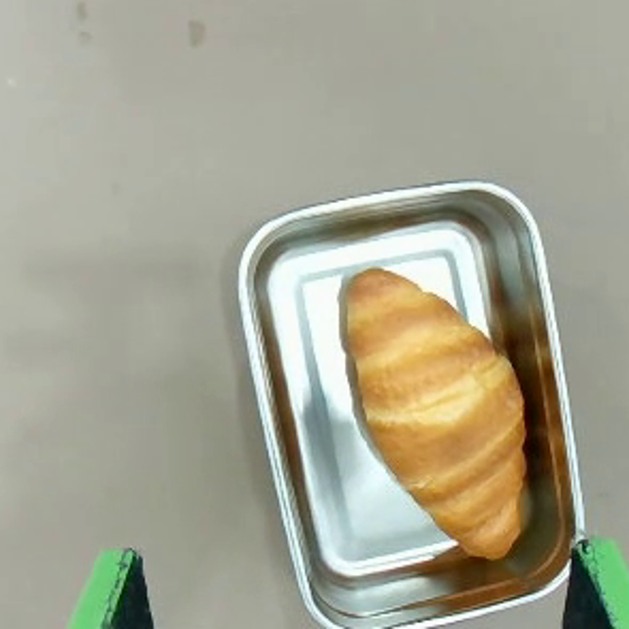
The span of the bread at column 440, row 393 along its longest direction is 5.2in.
Width-wise, the bread at column 440, row 393 comes in at 2.6in.
In this image, the depth of the bread at column 440, row 393 is roughly 12.6in.
